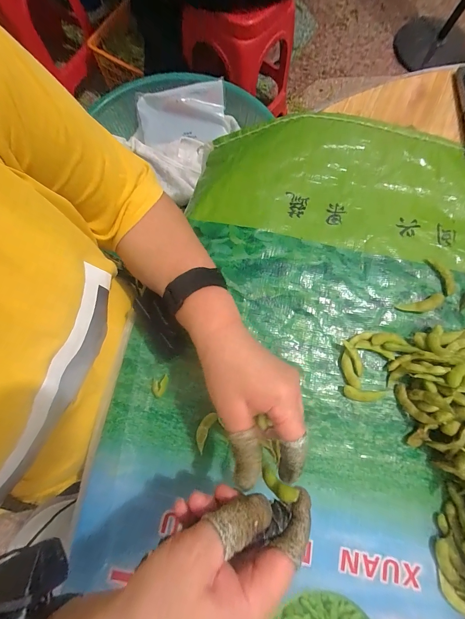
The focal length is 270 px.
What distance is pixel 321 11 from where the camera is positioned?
1494 mm

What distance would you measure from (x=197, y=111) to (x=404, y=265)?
1.649 ft

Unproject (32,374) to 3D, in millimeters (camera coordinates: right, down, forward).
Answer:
(-140, 46, 190)

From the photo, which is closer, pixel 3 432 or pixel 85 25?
pixel 3 432

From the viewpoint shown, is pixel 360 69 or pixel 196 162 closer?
pixel 196 162

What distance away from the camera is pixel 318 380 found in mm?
302

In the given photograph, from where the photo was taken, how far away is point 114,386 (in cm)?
29.2

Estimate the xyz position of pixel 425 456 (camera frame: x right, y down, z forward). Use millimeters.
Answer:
(206, 157, 290)

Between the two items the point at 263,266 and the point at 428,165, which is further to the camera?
the point at 428,165

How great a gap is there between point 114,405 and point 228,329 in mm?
160

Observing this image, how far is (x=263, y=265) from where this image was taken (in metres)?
0.325

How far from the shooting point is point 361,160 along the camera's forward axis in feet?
1.176

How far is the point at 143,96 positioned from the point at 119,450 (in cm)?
63.3

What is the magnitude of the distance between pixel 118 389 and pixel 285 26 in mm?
1237

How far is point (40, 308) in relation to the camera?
185mm

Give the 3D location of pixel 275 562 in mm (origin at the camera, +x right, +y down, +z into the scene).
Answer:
(27, 157, 168)

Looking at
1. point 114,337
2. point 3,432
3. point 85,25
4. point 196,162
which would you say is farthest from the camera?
point 85,25

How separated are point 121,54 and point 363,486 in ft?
4.984

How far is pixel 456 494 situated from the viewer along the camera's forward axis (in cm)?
27.5

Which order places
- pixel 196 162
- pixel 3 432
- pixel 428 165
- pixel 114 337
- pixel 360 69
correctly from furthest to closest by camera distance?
1. pixel 360 69
2. pixel 196 162
3. pixel 428 165
4. pixel 114 337
5. pixel 3 432

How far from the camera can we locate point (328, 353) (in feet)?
1.012

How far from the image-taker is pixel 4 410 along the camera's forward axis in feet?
0.595

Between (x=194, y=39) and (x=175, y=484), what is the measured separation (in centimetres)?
135.1
